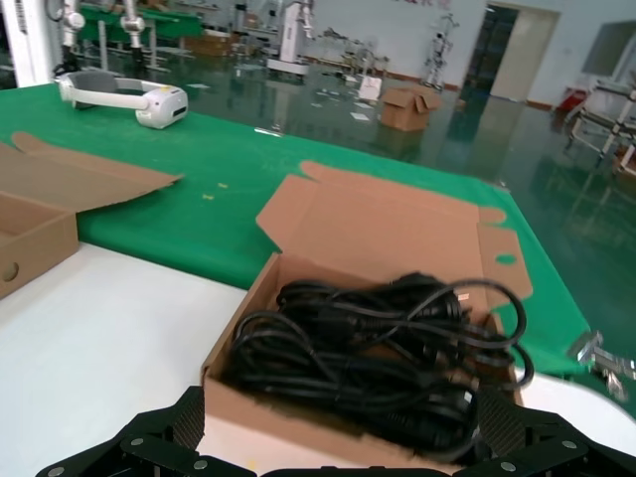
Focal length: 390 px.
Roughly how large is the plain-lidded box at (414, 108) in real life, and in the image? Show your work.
True span ≈ 57.8 cm
Opposite edges: (384, 108), (438, 108)
Span in pixels = 438 - 384 = 54 px
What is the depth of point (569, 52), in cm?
576.1
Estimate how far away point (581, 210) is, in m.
3.260
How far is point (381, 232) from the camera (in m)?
0.500
